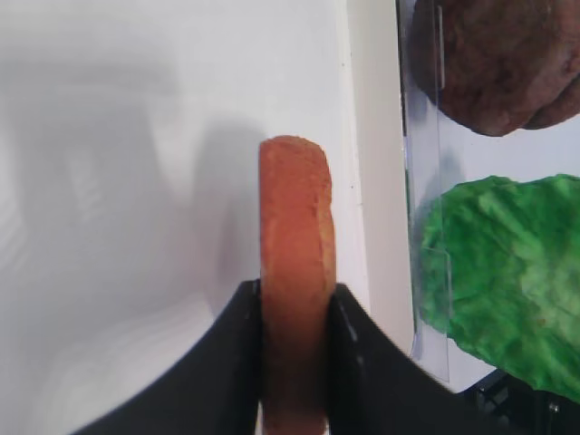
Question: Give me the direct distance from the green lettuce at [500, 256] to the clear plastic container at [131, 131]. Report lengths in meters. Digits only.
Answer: 0.203

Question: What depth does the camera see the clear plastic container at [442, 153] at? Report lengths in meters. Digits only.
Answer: 0.275

